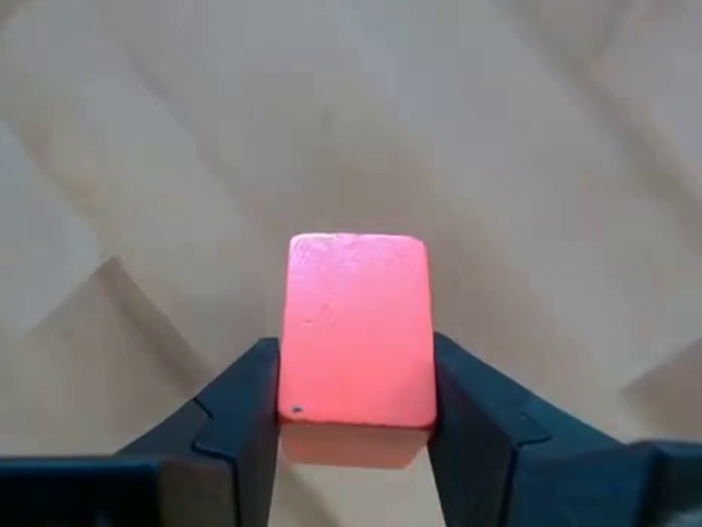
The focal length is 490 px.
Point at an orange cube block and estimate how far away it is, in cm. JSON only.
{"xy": [358, 390], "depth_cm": 8.6}
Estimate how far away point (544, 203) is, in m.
0.128
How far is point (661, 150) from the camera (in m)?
0.122
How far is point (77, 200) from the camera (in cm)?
14.5
